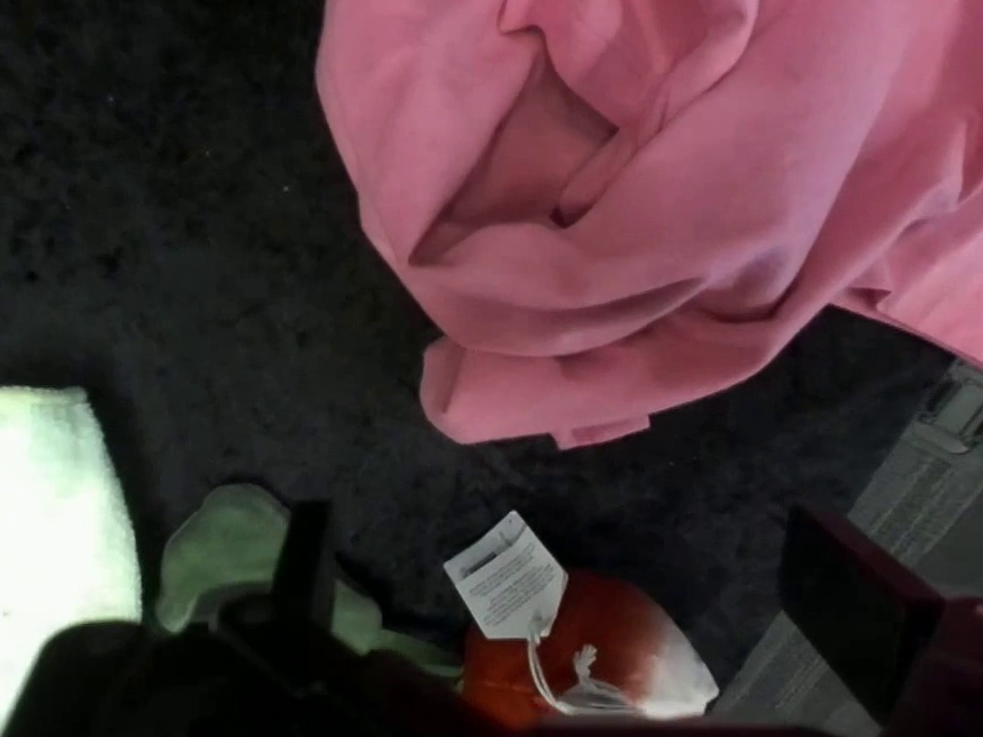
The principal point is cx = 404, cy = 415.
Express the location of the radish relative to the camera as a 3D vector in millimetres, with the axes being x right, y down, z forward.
[71, 64, 264]

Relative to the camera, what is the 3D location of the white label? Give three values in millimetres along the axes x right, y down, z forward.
[35, 54, 278]

